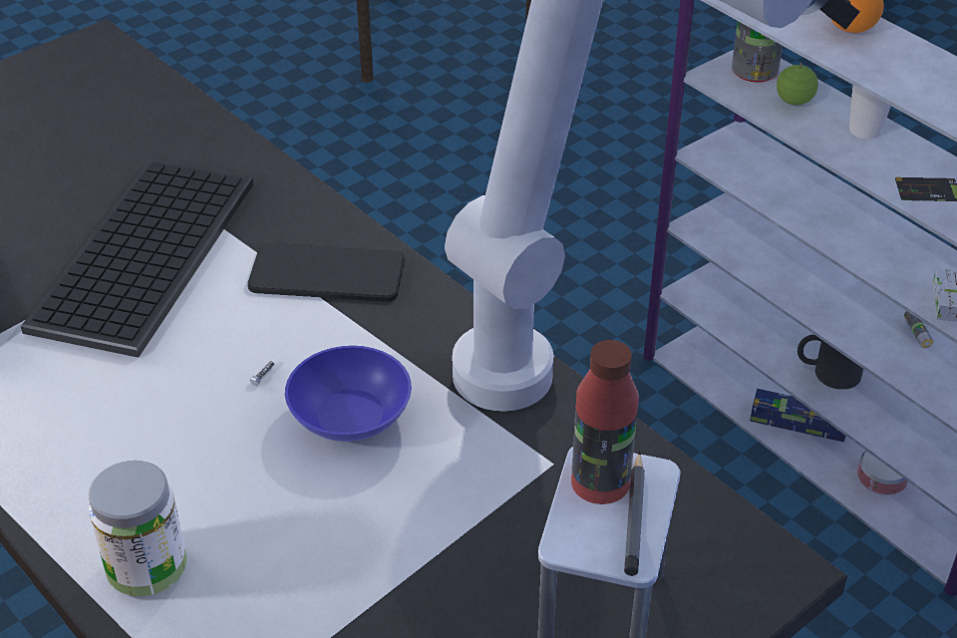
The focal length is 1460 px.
Query: What is the Euclidean distance between the bowl near x=348, y=392 and the keyboard near x=139, y=258? Use feet. Leave out the unit.
Result: 1.0
Query: What is the Euclidean distance between the spot at pixel x=255, y=111 and the pencil near x=634, y=517? Use feet. Leave out the unit.
Result: 7.7
Query: What is the Euclidean distance between the spot at pixel x=39, y=14 and the spot at pixel x=825, y=232? Use feet. Leave out the unit.
Result: 7.3
Query: What is the Euclidean distance between the spot at pixel x=876, y=70 and the jar near x=137, y=527? Use feet. Leave out the unit.
Result: 4.2
Query: What is the Euclidean distance between the spot at pixel x=385, y=413 and the spot at pixel x=538, y=341? Use feet. Leave out the unit.
Result: 0.5
Query: the depth at the pencil near x=634, y=517? Use feet. Leave out the unit.
Result: 3.7
Query: Compute the depth of the jar near x=137, y=527 in camera coordinates. Use feet. Leave out the unit.
Result: 3.9
Query: distance camera the spot at pixel x=255, y=111
Use feet. Leave out the unit.
Result: 10.8
